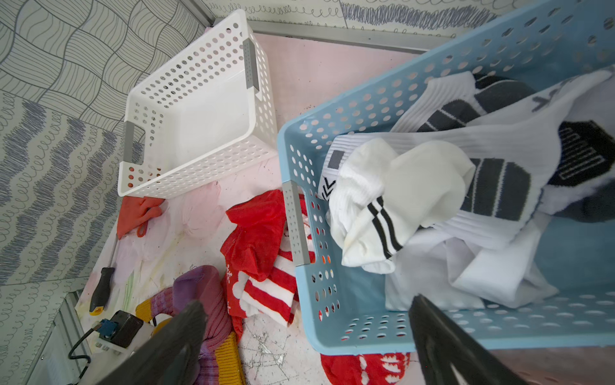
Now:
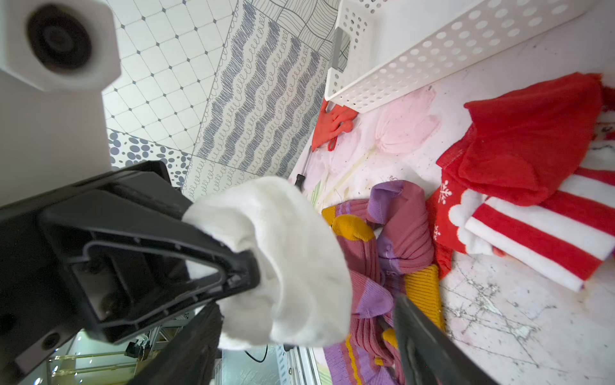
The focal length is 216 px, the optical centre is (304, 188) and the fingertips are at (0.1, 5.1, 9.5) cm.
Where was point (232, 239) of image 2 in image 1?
out of view
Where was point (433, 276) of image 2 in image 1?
[232, 342]
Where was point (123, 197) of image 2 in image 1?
out of view
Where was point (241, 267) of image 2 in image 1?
out of view
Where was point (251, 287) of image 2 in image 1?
out of view
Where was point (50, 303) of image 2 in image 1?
out of view
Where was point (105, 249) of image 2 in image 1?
out of view
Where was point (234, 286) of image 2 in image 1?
out of view
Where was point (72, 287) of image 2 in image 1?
out of view
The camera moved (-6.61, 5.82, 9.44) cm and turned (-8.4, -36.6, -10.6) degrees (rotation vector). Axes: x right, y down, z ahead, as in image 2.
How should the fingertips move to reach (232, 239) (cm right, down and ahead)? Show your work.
In image 1: out of view, so can't triangulate
Depth: about 8.9 cm
Right of the camera = (x - centre x) * depth / focal length = (232 - 304) * 8.9 / 216 = -3.0 cm
Down from the camera = (y - centre y) * depth / focal length = (239 - 188) * 8.9 / 216 = 2.1 cm
From the fingertips = (right, down, depth) - fingertips = (-3.0, 2.1, 8.9) - (0.1, 5.1, 9.5) = (-3.1, -3.0, -0.6) cm
Between the fingers? no
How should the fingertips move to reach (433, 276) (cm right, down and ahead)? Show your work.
In image 1: (232, 342)
Lens distortion: small
With the camera's turn undone = (232, 342) rotated by (8.4, 36.6, 10.6) degrees = (352, 292)
Disparity in x = 352 - 433 = -81 px
Pixels from centre = 352 - 304 = 48 px
Depth = (focal length * move right - pixels from centre * move ahead) / disparity = (216 * (-6.61) - 48 * 9.44) / (-81) = (-1427.76 - 453.12) / (-81) = -1880.88 / (-81) = 23.2 cm
Right of the camera: about 14.0 cm
Down from the camera: about 8.8 cm
From the fingertips = (right, down, depth) - fingertips = (14.0, 8.8, 23.2) - (0.1, 5.1, 9.5) = (13.9, 3.7, 13.7) cm
Between the fingers? no
